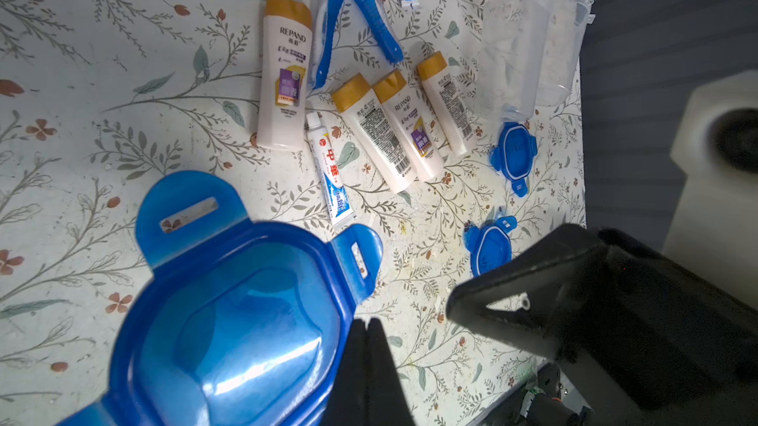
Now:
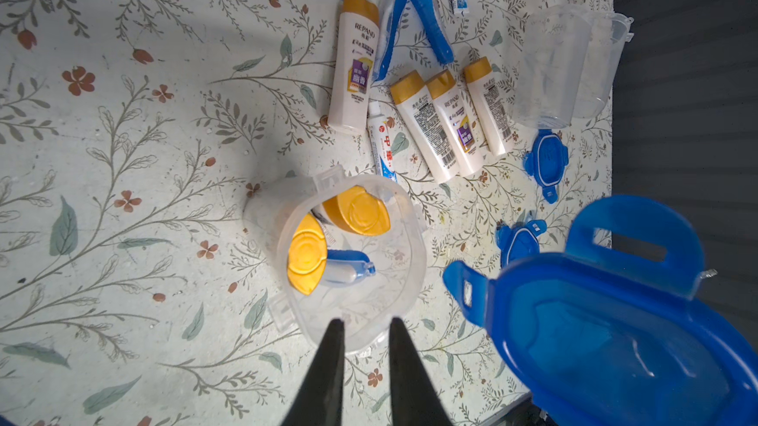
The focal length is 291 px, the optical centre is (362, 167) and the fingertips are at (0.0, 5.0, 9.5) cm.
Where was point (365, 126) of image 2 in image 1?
[305, 140]
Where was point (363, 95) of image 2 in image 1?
[295, 107]
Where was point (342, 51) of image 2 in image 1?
[268, 60]
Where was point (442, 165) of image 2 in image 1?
[396, 174]
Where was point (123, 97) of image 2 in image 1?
out of view
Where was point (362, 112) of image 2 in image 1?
[298, 126]
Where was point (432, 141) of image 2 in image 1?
[383, 149]
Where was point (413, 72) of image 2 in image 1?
[357, 76]
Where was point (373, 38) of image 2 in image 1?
[304, 42]
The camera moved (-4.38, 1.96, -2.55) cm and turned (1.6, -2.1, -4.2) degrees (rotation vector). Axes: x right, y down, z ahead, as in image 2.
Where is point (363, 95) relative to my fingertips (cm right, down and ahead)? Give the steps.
Match in image 1: (295, 107)
Lens distortion: small
With the camera's turn undone = (295, 107) rotated by (-1.6, 2.1, 4.2) degrees = (311, 112)
Disparity in x = 311 - 363 = -52 px
Pixels from centre = 311 - 362 = -51 px
Depth = (focal length * move right - pixels from centre * move ahead) / disparity = (291 * (-4.38) - (-51) * (-2.55)) / (-52) = (-1274.58 - 130.05) / (-52) = -1404.63 / (-52) = 27.0 cm
Right of the camera ~ 0.1 cm
Down from the camera ~ -6.3 cm
From the fingertips = (right, down, depth) - fingertips = (0.1, -6.3, 27.0) - (0.0, 5.0, 9.5) = (0.1, -11.3, 17.5) cm
Would closing now pinch that exact spot? no
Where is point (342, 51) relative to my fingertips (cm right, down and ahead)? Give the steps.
Match in image 1: (268, 60)
Lens distortion: small
With the camera's turn undone = (268, 60) rotated by (-1.6, 2.1, 4.2) degrees = (288, 64)
Disparity in x = 288 - 342 = -54 px
Pixels from centre = 288 - 362 = -74 px
Depth = (focal length * move right - pixels from centre * move ahead) / disparity = (291 * (-4.38) - (-74) * (-2.55)) / (-54) = (-1274.58 - 188.7) / (-54) = -1463.28 / (-54) = 27.1 cm
Right of the camera ~ -1.8 cm
Down from the camera ~ -10.1 cm
From the fingertips = (right, down, depth) - fingertips = (-1.8, -10.1, 27.1) - (0.0, 5.0, 9.5) = (-1.8, -15.1, 17.6) cm
Would closing now pinch that exact spot? no
